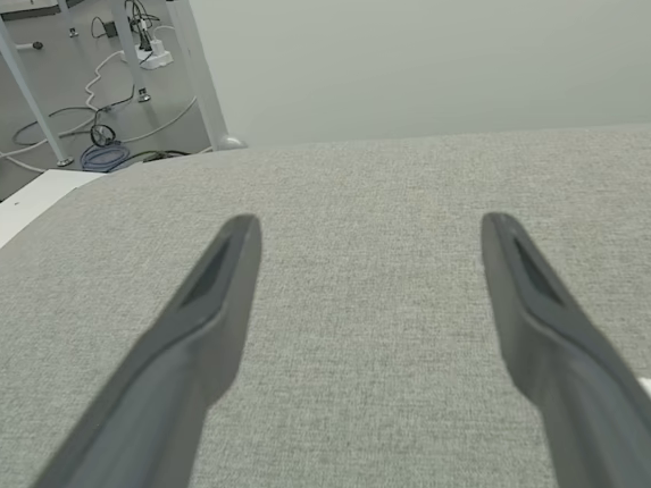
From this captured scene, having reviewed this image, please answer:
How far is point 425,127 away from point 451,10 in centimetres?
14.3

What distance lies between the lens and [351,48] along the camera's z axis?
0.61m

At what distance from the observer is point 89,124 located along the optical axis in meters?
1.54

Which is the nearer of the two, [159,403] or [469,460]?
[159,403]

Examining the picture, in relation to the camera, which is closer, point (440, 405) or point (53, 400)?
point (440, 405)

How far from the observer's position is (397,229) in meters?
0.30

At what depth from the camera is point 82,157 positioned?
134.8 cm

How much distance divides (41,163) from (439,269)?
53.23 inches

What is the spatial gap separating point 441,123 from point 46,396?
0.52m

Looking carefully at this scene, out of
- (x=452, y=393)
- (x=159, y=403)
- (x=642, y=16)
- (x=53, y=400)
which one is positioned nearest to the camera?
(x=159, y=403)

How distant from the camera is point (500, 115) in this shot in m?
0.63

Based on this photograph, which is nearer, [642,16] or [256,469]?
[256,469]

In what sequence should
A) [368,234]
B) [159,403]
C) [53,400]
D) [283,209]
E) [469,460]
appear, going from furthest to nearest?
[283,209]
[368,234]
[53,400]
[469,460]
[159,403]

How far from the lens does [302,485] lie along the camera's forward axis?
203 mm

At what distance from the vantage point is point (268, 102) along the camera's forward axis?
2.242 feet

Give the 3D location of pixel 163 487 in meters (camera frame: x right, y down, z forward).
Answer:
(-0.019, 0.029, 0.068)

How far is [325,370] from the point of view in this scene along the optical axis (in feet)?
0.78

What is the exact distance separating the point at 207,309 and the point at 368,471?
0.466 ft

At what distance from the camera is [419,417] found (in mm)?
213

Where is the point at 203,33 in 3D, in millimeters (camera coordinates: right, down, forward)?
(-145, -251, 642)

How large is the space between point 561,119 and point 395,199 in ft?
1.25

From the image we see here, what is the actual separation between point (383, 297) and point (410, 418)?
0.07 meters

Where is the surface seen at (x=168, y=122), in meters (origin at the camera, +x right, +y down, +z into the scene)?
(-0.423, -0.332, 1.482)
